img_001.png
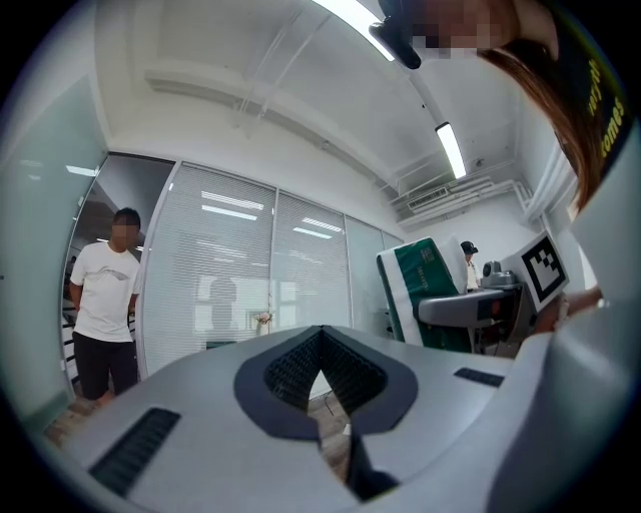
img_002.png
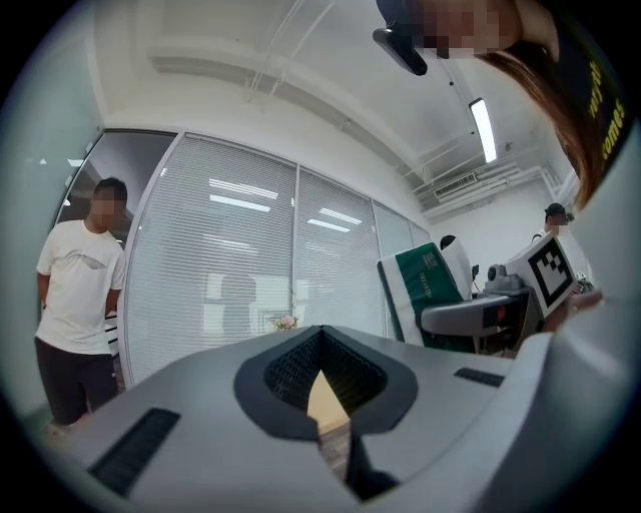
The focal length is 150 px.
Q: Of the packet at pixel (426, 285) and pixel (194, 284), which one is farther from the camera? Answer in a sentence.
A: Pixel (194, 284) lies farther out.
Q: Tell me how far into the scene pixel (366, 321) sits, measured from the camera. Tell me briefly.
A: Maybe 1.35 metres.
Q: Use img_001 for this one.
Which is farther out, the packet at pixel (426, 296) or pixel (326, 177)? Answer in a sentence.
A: I'd go with pixel (326, 177).
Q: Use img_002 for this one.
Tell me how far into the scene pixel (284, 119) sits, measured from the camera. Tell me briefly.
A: 1.36 metres or so.
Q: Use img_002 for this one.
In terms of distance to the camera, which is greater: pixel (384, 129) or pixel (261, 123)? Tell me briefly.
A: Probably pixel (384, 129).
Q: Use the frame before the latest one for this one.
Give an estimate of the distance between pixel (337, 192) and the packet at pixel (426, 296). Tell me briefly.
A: Around 2.36 metres.
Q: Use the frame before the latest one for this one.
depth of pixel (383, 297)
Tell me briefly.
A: 2.39 metres.
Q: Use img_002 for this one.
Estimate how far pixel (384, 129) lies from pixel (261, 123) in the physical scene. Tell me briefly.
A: 1.70 metres or so.
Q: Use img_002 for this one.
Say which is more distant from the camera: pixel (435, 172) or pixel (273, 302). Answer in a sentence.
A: Pixel (435, 172) is the more distant one.
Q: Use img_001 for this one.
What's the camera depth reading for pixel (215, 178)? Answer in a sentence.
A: Its depth is about 1.20 metres.
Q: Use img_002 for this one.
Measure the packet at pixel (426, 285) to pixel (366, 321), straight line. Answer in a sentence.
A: I get 1.39 metres.
